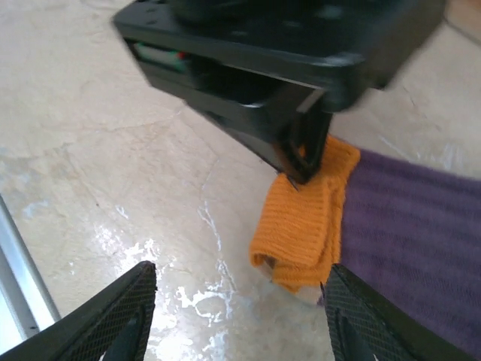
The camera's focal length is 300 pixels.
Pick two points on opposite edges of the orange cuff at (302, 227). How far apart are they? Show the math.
Physical size ~ 8.0 cm
Opposite edges: (283, 285), (334, 138)
Size in pixels = sqrt((334 - 283)**2 + (285 - 138)**2) = 156 px
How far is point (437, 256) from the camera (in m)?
0.147
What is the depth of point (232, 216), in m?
0.172
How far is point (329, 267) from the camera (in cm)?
13.5
